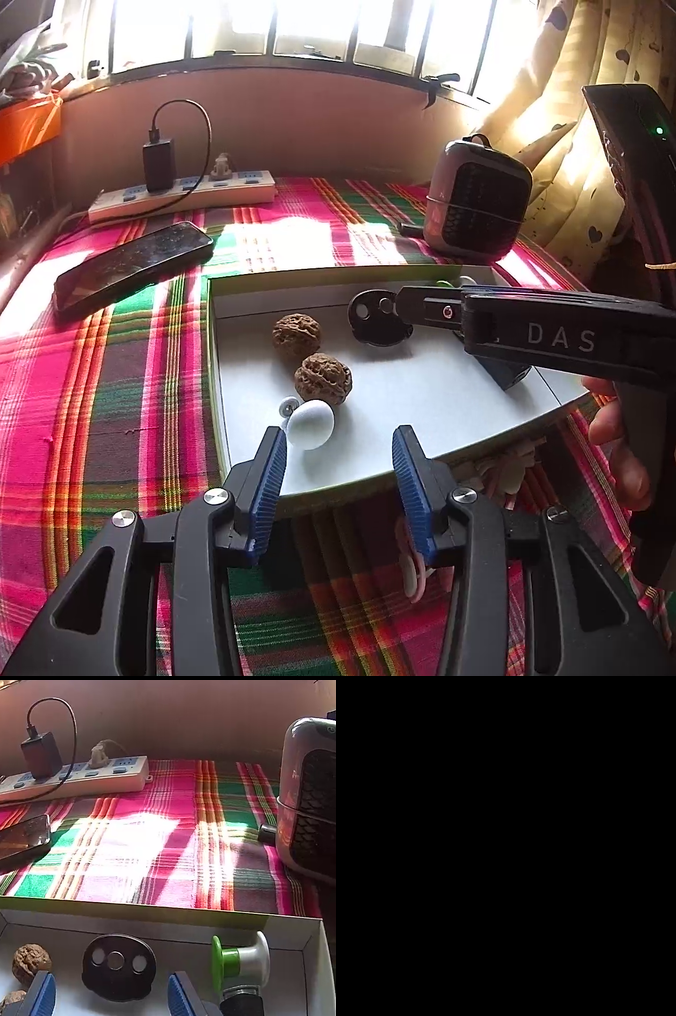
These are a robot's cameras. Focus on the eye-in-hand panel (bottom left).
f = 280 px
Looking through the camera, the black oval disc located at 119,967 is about 15 centimeters away.
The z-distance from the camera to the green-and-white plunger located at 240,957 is 14 centimeters.
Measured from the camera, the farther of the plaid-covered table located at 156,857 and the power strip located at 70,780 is the power strip.
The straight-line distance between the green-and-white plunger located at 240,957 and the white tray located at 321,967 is 5 centimeters.
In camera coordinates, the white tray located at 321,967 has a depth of 14 centimeters.
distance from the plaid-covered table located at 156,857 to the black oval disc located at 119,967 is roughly 12 centimeters
